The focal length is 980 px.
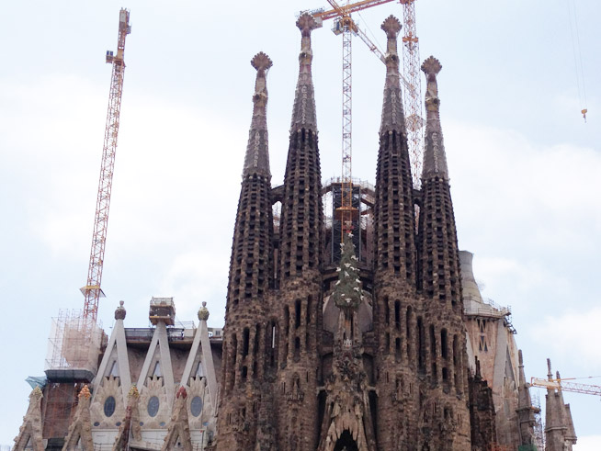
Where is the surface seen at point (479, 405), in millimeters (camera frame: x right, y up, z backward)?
(12409, -12505, -68250)

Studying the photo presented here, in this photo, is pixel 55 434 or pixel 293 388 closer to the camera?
pixel 293 388

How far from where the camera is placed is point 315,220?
71250 mm

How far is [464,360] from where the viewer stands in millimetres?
67625

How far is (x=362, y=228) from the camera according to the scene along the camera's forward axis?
7906 centimetres

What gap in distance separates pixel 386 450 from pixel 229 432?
10239 mm

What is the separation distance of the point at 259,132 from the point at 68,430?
27.9 m

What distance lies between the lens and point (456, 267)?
69875 millimetres

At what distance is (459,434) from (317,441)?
925 centimetres

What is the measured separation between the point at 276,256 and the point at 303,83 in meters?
13.8

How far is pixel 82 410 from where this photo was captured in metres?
74.8

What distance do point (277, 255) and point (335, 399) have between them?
44.5ft

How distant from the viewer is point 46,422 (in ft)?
259

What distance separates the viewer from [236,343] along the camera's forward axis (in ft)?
220

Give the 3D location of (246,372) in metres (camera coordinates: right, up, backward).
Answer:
(-3.61, -9.86, -65.94)

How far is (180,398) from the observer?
244ft

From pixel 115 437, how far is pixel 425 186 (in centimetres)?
3103

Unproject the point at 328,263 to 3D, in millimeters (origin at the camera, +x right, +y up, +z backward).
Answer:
(2147, -2886, -75312)

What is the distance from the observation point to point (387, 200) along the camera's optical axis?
7138 centimetres

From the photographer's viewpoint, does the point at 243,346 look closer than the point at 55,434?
Yes
